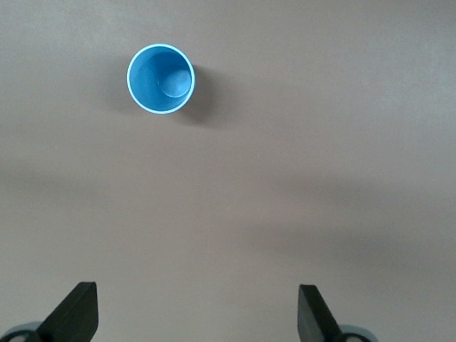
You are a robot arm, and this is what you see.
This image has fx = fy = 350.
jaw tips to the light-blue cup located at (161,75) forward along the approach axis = 35cm.
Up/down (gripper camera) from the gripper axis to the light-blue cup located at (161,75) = Up.
